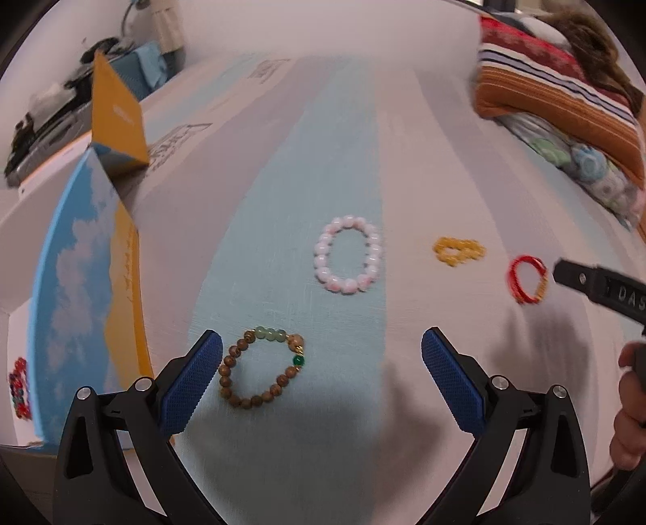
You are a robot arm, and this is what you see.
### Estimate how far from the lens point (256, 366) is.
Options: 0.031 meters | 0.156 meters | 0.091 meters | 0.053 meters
0.156 meters

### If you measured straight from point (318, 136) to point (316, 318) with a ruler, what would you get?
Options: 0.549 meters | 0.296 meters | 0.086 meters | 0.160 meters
0.296 meters

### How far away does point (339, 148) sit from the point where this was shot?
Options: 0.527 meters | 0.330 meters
0.330 meters

